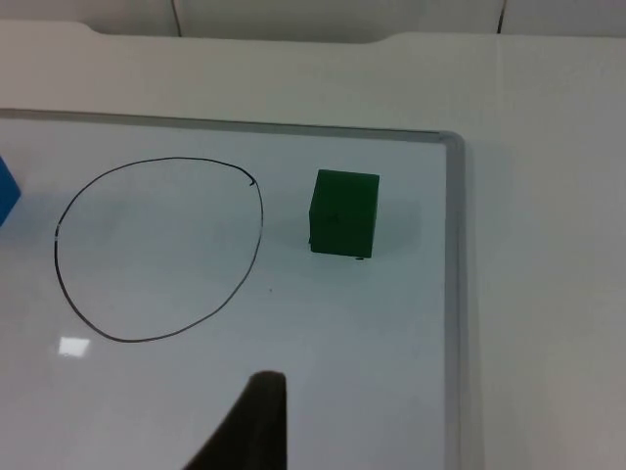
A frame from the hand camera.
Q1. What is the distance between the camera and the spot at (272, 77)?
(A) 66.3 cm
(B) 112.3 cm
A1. (A)

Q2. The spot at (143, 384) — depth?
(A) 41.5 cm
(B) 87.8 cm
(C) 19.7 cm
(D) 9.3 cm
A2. (A)

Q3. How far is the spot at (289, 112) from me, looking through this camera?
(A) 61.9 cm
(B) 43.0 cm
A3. (A)

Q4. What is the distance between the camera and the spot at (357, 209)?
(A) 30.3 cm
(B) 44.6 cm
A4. (B)

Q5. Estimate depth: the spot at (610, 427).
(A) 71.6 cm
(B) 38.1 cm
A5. (B)

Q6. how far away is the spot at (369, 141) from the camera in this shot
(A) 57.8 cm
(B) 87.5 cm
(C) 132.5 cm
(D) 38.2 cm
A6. (A)

